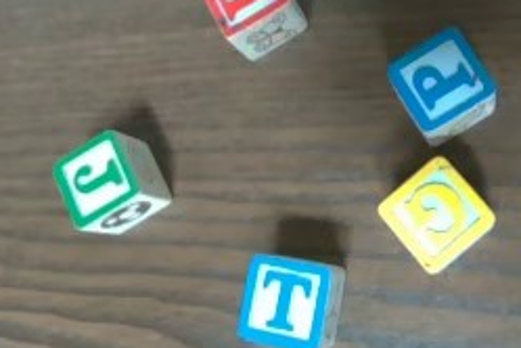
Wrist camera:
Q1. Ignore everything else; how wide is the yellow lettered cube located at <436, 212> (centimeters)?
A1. 3.0 centimeters.

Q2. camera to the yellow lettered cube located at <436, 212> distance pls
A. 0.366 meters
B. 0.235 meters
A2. B. 0.235 meters

